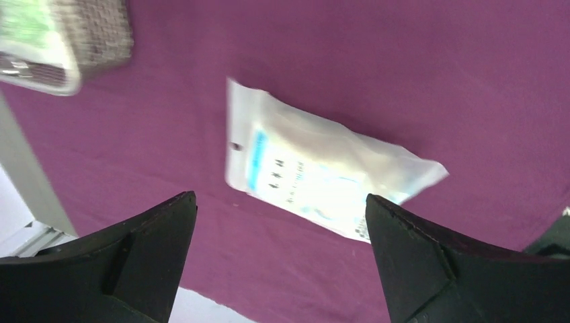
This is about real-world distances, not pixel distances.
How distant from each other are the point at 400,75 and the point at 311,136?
0.074m

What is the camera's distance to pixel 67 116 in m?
0.350

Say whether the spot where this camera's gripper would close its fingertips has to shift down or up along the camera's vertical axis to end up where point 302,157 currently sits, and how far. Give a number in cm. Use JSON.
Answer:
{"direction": "up", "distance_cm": 2.2}

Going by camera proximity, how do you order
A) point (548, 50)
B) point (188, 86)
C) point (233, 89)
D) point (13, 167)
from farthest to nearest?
point (13, 167) → point (188, 86) → point (233, 89) → point (548, 50)

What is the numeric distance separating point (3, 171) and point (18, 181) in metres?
0.030

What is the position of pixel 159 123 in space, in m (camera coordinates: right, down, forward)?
(-0.131, -0.042, 0.302)

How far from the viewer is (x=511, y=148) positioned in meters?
0.200

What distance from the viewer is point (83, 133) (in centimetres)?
35.9

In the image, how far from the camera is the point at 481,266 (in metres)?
0.062

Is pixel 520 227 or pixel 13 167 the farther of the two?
pixel 13 167

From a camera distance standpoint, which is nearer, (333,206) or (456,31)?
(456,31)

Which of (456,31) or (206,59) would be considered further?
(206,59)

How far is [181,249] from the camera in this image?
127mm

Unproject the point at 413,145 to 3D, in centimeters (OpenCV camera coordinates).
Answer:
(9.9, -1.4, 22.3)

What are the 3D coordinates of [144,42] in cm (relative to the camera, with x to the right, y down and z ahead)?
(-12.3, -10.6, 25.3)

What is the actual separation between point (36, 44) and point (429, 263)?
306mm

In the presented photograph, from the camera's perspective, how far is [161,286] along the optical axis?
107 mm

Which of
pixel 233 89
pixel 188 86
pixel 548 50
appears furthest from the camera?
pixel 188 86

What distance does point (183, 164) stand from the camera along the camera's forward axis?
0.327 meters

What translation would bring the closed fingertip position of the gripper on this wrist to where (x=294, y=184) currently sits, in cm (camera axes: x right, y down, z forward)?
(1.0, -0.2, 8.1)

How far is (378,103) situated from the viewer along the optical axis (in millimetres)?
214

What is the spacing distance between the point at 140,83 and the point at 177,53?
6.2 cm

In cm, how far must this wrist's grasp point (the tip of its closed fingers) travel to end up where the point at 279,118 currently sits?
8.6

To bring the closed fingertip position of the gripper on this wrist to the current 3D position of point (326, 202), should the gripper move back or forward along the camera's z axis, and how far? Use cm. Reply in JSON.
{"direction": "forward", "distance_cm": 7.9}

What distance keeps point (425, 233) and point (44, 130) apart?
47.4 centimetres

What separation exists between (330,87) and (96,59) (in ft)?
0.588

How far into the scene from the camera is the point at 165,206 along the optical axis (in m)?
0.116
